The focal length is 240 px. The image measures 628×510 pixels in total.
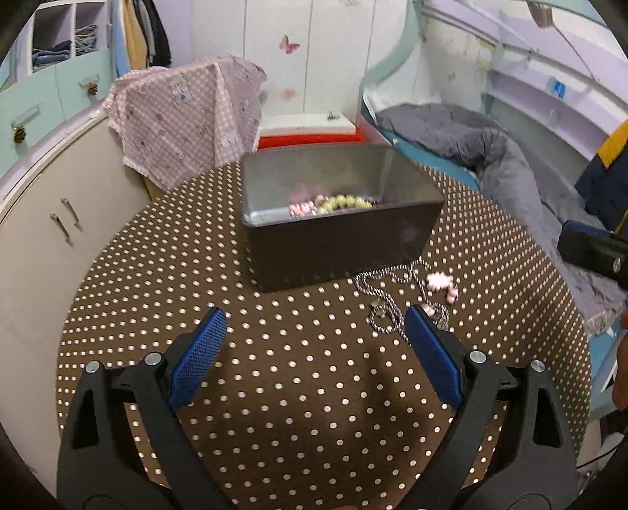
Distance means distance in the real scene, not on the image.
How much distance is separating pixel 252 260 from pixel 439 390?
12.6 centimetres

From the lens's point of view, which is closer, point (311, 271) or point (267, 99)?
point (311, 271)

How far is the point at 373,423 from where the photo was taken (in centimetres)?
11.2

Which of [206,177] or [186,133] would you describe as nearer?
[206,177]

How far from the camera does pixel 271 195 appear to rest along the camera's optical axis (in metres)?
0.221

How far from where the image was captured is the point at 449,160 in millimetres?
1001

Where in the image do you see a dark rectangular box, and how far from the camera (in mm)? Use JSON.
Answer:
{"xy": [338, 243], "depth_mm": 155}

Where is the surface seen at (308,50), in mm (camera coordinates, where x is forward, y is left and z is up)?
(1149, 43, 1192)

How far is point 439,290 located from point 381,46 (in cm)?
167.8

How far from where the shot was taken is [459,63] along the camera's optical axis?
121.1 cm

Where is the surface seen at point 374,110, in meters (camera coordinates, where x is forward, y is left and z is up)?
(1.286, -0.359, 0.805)

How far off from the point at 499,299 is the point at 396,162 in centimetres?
16.4

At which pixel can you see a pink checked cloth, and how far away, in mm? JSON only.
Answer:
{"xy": [185, 118], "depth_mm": 715}

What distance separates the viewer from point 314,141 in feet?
4.227

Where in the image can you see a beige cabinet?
[59,235]

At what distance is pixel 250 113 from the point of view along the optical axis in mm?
1099

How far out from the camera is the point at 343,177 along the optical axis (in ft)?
0.748

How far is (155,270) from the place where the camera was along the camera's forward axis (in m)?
0.180

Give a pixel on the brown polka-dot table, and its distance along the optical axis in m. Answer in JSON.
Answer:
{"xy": [275, 392], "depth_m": 0.125}

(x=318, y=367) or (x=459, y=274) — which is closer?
(x=318, y=367)

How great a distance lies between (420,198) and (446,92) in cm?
188.4

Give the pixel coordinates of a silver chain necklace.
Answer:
[387, 302]
